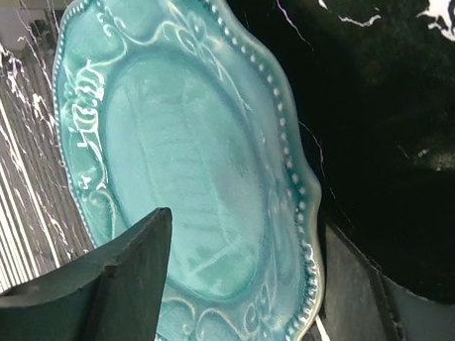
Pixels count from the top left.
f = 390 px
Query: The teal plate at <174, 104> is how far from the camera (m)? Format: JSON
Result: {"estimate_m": 0.174}
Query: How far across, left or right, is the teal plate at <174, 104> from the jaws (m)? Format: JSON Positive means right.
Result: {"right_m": -0.030}
